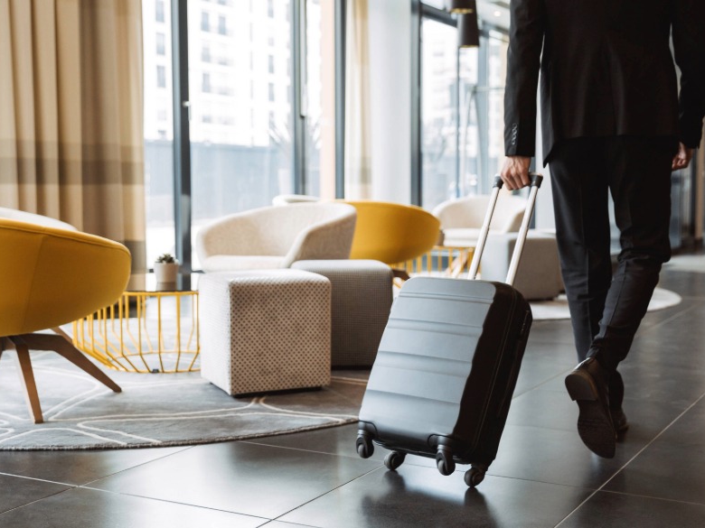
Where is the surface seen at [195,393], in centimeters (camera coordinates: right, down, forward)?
(-52, 43, 302)

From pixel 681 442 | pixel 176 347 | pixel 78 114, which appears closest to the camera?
pixel 681 442

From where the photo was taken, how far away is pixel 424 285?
6.79 feet

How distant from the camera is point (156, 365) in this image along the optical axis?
3.60m

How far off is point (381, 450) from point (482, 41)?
879 centimetres

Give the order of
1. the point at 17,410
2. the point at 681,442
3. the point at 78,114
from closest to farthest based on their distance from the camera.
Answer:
the point at 681,442, the point at 17,410, the point at 78,114

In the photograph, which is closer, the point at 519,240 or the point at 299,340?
the point at 519,240

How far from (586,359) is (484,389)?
32 cm

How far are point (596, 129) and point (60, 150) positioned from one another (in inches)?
149

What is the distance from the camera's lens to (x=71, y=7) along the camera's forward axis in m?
5.18

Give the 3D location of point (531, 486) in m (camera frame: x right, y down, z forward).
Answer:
(0.39, 0.49, 1.99)

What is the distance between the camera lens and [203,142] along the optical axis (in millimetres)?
6694

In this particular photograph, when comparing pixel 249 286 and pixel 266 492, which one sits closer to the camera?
pixel 266 492

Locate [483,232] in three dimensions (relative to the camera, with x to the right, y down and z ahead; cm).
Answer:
(31, -7, 212)

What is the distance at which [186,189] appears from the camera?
6.36 metres

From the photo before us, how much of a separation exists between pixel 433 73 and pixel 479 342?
7.94 m

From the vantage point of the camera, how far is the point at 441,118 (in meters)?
9.75

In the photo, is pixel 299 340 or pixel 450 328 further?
pixel 299 340

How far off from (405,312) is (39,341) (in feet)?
4.41

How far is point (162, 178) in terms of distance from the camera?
249 inches

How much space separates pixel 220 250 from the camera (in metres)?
4.47

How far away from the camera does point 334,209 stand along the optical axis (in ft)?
14.4

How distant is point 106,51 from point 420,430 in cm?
415
